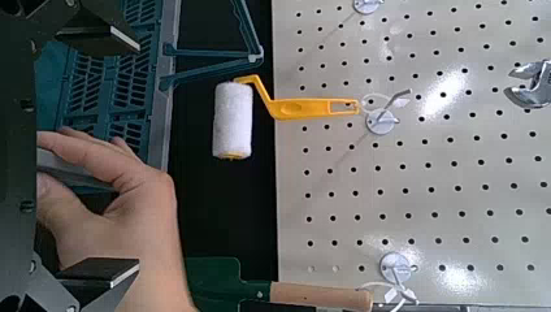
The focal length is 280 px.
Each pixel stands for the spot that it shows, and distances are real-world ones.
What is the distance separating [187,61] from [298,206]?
0.280m

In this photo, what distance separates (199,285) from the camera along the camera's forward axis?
271 mm

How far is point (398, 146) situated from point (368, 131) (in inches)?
1.55

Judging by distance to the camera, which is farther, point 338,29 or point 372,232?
point 338,29

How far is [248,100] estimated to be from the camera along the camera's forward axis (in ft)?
1.021

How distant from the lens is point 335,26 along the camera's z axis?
390mm

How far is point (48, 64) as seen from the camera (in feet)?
1.130

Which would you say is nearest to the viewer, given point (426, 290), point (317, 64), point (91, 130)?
point (426, 290)

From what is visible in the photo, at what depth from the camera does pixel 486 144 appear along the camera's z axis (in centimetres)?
32.4

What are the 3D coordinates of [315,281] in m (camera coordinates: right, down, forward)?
(0.045, 0.145, 0.329)

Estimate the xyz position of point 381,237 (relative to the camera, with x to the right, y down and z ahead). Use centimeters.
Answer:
(12.1, 9.2, 32.5)

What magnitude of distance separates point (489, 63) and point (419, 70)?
0.081 meters

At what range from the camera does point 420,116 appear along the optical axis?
0.344m

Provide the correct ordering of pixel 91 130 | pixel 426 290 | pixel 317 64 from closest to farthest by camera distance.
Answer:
1. pixel 426 290
2. pixel 91 130
3. pixel 317 64

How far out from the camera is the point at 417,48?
0.362 m

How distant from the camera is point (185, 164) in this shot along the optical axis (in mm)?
404

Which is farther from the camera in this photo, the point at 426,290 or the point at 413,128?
the point at 413,128

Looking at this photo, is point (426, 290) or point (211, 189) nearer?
point (426, 290)

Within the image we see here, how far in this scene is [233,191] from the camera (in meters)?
0.383

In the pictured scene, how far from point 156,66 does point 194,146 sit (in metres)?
0.122

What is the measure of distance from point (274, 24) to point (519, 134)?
340mm

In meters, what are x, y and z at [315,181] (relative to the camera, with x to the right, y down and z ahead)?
(0.048, 0.029, 0.352)

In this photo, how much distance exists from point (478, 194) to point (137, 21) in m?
0.461
